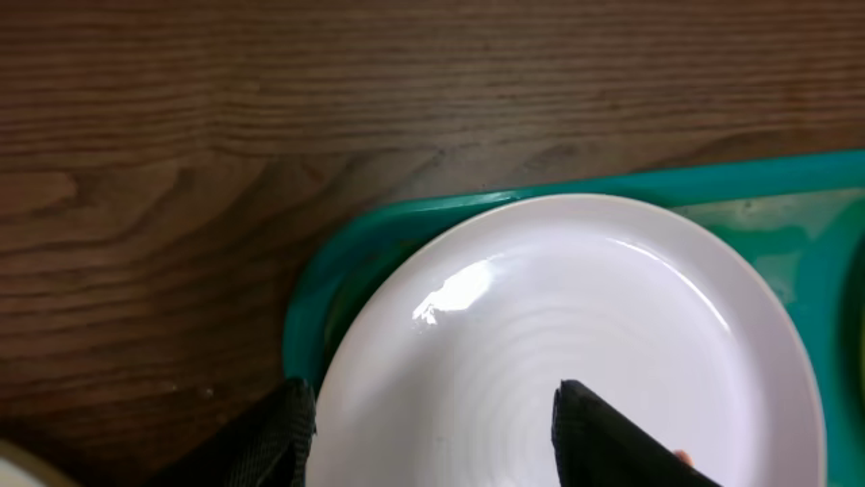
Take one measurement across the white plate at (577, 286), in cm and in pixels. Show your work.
Physical span ≈ 16.8 cm
Edges: (343, 340), (799, 340)
Span in the image = 799 - 343 = 456 px
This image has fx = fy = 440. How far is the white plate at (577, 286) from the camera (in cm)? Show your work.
Distance from the camera = focal length × physical span / span in the image = 440 × 16.8 / 456 = 16.2 cm
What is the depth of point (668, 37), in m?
0.187
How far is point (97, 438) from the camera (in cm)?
15.4
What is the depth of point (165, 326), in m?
0.158
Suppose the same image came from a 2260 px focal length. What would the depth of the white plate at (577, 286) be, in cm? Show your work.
Distance from the camera = focal length × physical span / span in the image = 2260 × 16.8 / 456 = 83.3 cm
